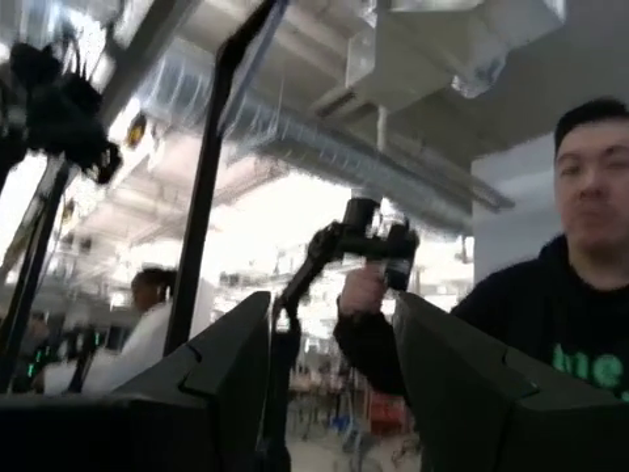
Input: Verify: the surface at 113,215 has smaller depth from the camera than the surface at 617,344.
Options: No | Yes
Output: No
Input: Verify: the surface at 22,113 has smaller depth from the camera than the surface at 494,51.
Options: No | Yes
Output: Yes
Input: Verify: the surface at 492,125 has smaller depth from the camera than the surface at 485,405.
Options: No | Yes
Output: No
